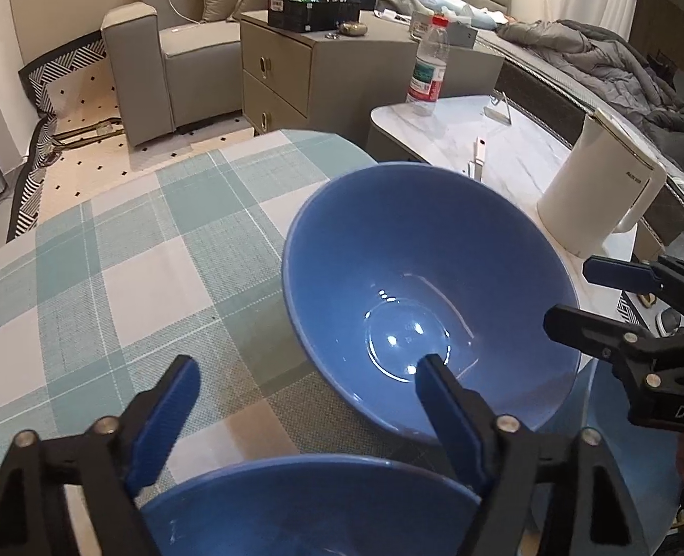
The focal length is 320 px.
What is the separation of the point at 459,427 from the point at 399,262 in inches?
5.91

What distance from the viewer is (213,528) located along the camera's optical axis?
94mm

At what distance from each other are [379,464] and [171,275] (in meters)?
0.199

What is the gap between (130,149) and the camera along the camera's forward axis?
973 millimetres

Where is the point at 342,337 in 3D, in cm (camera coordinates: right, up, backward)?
(0.1, -3.3, -17.6)

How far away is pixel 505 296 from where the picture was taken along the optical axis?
0.198 metres

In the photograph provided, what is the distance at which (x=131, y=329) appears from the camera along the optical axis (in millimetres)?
190

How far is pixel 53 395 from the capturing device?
0.484ft

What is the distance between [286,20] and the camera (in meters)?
0.499

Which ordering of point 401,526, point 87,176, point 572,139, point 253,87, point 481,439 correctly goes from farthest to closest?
point 572,139 → point 87,176 → point 253,87 → point 401,526 → point 481,439

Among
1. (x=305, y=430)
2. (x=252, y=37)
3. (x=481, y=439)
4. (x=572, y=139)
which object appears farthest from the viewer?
(x=572, y=139)

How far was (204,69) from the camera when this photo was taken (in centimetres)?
86.8

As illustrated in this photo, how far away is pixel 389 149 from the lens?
0.567 metres

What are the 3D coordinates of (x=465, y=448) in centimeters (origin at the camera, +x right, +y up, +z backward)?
(3.3, -4.4, -7.1)

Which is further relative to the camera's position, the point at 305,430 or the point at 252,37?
the point at 252,37

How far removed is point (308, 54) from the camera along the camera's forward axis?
1.688 feet

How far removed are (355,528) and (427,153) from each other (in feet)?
1.797

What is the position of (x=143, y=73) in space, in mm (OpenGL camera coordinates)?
(-633, 674, -744)

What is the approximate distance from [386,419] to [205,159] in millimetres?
301

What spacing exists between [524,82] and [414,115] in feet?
3.032

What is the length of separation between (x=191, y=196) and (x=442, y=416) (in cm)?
27.3

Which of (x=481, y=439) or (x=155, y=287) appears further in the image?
(x=155, y=287)

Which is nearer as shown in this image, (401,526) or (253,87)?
(401,526)
